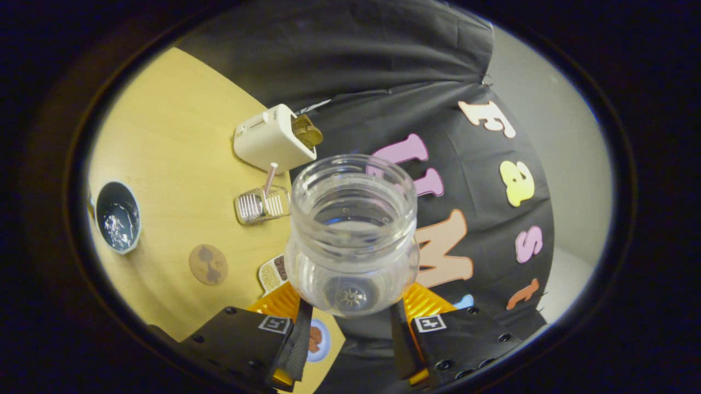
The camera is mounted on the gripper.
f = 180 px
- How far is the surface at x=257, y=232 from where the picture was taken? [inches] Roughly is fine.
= 15
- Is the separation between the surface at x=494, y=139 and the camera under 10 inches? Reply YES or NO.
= NO
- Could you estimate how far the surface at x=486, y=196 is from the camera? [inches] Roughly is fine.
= 24
